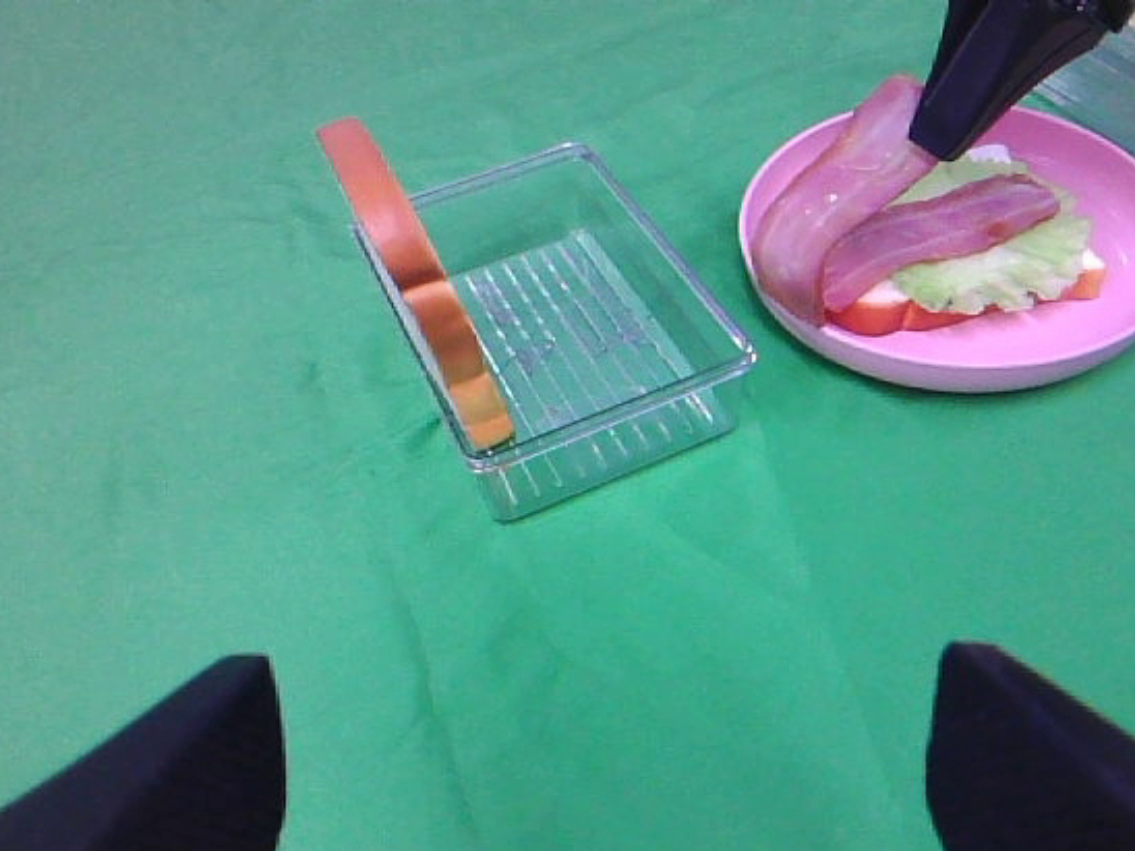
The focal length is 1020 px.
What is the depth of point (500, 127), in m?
0.651
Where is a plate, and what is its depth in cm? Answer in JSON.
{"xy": [1036, 346], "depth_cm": 48.4}
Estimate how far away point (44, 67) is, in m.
0.749
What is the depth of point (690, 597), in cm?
41.4
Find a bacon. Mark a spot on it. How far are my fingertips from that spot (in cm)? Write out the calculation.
Where the fingertips would meet: at (602, 720), depth ≈ 12.1 cm
Bacon: at (972, 218), depth ≈ 48.6 cm
Ahead = object depth − fingertip depth = 48.6 − 12.1 = 36.5 cm
Right of the fingertips ≈ 17.5 cm
Down from the fingertips ≈ -14.2 cm
Distance = √(ahead² + right² + down²) = √(36.5² + 17.5² + (-14.2)²) = 42.9 cm
